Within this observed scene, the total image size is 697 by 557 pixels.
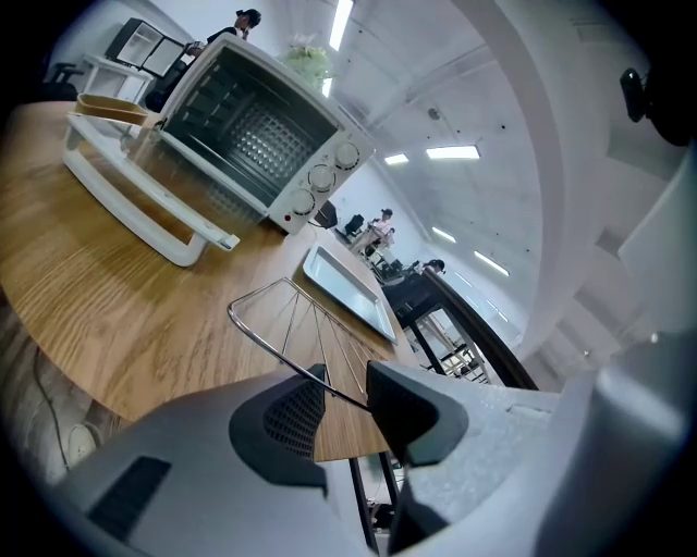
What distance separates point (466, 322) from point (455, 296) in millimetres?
126

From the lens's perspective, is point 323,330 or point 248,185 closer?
point 323,330

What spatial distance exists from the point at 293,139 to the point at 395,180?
19.281 ft

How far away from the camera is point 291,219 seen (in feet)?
1.06

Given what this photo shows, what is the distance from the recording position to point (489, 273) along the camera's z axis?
13.797 feet

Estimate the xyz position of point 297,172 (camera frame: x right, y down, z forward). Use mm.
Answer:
(-93, -209, 278)

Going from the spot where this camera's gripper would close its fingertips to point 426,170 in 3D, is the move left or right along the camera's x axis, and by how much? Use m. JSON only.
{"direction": "right", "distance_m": 2.155}

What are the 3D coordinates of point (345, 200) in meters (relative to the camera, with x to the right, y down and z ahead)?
(-0.021, -2.526, 4.888)

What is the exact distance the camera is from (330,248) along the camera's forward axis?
1.997ft

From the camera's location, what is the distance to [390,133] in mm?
3428

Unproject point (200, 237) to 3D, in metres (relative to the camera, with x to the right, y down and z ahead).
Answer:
(-0.129, -0.039, 0.117)

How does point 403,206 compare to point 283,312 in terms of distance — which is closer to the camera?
point 283,312

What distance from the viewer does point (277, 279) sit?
248 millimetres

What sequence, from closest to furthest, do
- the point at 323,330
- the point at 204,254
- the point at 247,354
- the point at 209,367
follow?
1. the point at 209,367
2. the point at 247,354
3. the point at 204,254
4. the point at 323,330

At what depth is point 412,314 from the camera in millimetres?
753

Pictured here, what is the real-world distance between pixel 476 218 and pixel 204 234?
5242mm

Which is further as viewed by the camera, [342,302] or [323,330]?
[342,302]

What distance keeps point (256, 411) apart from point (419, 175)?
5596 mm

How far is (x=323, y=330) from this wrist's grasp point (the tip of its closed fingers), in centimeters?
14.9

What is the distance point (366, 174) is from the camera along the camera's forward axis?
4.63 m

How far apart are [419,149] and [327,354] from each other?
488.2 centimetres

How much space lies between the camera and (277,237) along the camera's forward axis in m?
0.34

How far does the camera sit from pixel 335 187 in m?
0.30

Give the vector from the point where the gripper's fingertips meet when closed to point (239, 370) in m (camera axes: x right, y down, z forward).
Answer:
(-0.100, 0.024, 0.007)

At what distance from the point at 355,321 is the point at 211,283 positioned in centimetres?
27.1

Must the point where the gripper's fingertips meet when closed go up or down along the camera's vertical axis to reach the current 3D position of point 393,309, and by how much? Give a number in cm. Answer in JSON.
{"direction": "down", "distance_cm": 10.8}

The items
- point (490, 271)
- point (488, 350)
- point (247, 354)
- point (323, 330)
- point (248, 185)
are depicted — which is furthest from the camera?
point (490, 271)
